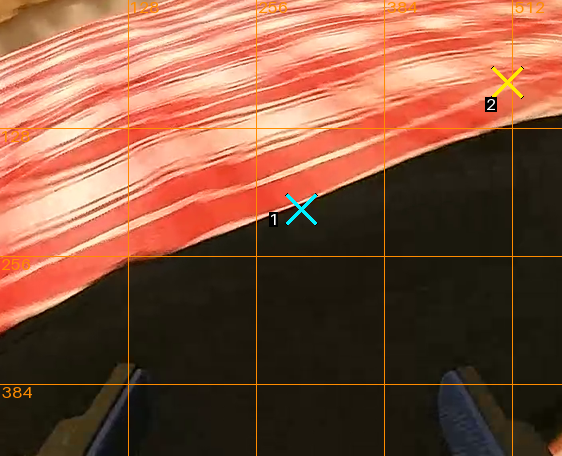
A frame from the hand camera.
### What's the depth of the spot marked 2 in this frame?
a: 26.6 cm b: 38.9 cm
b

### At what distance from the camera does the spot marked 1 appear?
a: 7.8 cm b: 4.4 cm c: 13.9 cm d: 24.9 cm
d

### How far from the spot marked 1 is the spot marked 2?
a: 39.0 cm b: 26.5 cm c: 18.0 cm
b

